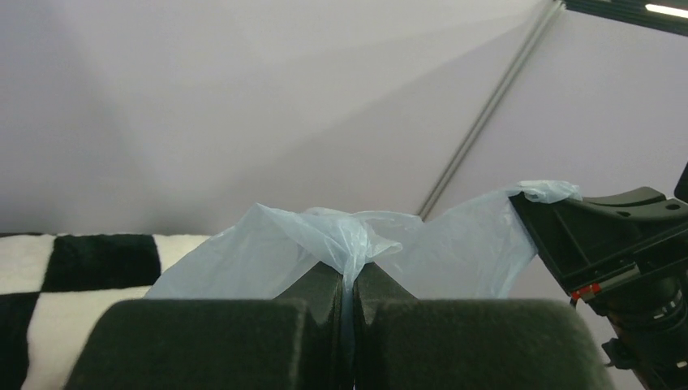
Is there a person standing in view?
No, there's nobody in the picture.

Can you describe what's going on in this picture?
Dark gripper fingers in the foreground and another black gripper at the right hold a thin, pale blue plastic sheet or bag, with a black-and-white checkered fabric at the left and plain pale walls behind.

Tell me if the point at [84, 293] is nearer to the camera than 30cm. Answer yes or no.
no

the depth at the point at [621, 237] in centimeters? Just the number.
25.4

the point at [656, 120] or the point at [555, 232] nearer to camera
point at [555, 232]

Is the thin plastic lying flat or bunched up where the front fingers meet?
It's bunched up and gathered between the fingers.

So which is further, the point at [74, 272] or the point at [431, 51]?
point at [431, 51]

